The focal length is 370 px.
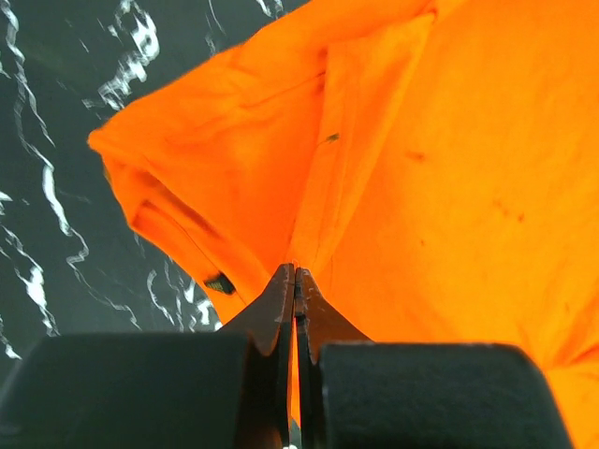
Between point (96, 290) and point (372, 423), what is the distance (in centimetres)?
28.1

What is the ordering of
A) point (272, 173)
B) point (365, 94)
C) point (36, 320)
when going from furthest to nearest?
point (36, 320), point (272, 173), point (365, 94)

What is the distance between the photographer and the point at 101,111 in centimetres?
25.1

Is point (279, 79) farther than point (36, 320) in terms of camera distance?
No

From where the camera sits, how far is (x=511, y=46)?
25.0 cm

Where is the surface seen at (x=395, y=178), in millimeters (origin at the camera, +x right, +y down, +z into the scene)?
(66, -35, 255)

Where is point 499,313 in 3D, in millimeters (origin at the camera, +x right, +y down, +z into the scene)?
(148, 64, 269)

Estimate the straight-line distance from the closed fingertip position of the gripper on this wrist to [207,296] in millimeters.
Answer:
137

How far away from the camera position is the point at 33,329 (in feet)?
0.865

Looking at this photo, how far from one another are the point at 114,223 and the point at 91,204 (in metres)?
0.021

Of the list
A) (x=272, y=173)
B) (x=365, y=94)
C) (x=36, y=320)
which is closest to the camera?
(x=365, y=94)

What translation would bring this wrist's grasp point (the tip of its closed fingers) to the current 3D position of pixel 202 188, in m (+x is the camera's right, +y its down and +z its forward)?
(-0.061, -0.044, 0.083)

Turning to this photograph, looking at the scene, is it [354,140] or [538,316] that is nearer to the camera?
[354,140]

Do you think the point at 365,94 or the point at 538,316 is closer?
the point at 365,94

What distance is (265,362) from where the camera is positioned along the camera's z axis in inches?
1.73

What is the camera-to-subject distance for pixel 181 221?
0.249 metres

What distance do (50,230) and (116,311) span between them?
0.075 m

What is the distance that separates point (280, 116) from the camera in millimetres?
233

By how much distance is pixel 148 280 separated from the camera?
0.862ft

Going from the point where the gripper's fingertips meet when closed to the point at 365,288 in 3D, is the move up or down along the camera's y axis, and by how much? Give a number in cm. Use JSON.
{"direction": "down", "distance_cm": 2.4}

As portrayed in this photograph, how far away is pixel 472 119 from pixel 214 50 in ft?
0.608

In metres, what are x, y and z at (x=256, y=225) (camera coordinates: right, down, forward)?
(-0.029, -0.001, 0.241)

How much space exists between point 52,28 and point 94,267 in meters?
0.166

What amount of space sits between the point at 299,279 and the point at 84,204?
0.673 ft

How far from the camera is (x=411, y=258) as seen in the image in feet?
0.861

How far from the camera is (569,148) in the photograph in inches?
10.19

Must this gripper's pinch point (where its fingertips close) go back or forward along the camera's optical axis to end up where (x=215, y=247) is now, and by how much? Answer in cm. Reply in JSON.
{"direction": "forward", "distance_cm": 10.3}
